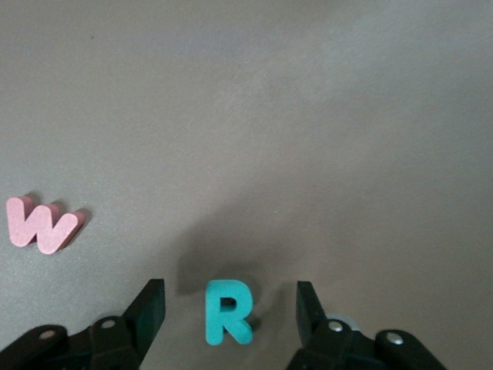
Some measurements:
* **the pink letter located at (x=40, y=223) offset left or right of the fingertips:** 9.8 cm left.
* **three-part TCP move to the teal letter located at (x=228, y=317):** 0.1 cm left, 0.6 cm down, 0.6 cm back.
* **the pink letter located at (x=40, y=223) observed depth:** 15.3 cm.
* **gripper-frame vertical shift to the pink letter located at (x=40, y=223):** 4.5 cm up.
